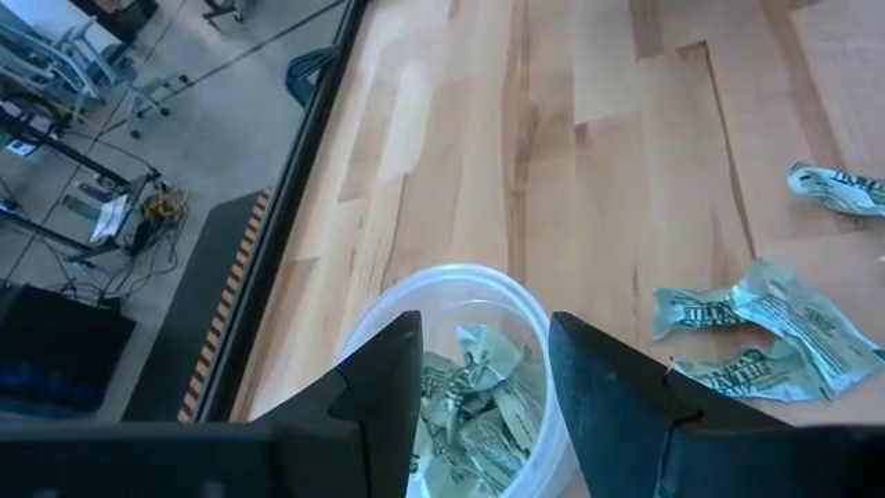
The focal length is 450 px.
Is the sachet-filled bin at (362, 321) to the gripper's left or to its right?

left

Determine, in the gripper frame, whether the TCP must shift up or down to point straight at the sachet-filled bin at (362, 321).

down

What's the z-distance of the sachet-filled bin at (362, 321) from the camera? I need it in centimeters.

20.5 cm

